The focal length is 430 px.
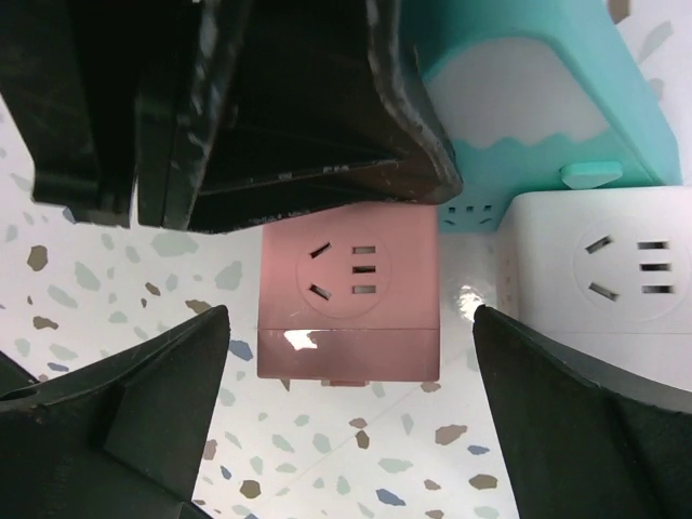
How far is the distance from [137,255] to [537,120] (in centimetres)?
22.2

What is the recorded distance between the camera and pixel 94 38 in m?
0.051

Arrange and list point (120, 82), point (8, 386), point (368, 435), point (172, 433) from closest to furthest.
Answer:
point (120, 82) < point (172, 433) < point (368, 435) < point (8, 386)

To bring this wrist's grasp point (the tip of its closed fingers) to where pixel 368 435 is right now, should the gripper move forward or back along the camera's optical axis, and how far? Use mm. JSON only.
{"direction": "forward", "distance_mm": 105}

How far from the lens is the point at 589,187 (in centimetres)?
12.5

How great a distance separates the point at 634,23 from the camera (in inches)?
6.24

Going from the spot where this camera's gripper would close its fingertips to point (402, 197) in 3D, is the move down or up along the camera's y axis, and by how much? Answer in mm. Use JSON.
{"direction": "up", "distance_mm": 38}

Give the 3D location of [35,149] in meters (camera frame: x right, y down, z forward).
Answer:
(-0.052, -0.019, 0.068)

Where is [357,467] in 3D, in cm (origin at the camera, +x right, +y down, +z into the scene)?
(0.2, 12.6, 26.6)

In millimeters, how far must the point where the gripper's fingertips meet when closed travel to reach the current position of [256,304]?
102

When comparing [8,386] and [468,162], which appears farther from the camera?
[8,386]

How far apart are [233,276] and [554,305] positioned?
16.7cm

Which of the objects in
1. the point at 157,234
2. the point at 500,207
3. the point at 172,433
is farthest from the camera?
the point at 157,234

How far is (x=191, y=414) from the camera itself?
0.116 meters

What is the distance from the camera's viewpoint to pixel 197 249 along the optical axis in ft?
0.761

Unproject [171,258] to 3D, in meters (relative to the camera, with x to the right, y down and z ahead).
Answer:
(-0.103, -0.004, 0.238)

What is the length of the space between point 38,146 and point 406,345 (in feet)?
0.324

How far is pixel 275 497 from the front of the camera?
0.291 metres

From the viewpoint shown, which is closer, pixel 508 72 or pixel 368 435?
pixel 508 72

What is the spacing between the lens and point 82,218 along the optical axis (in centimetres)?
8.1

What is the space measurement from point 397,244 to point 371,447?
0.171 meters

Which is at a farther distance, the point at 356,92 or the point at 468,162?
the point at 468,162

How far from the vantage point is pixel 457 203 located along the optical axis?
144 millimetres

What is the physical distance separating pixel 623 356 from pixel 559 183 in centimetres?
5.2

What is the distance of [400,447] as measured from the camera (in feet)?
0.829

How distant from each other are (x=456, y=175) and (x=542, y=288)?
0.136 ft

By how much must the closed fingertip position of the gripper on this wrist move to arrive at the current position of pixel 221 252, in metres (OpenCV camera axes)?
(-0.071, -0.025, 0.081)
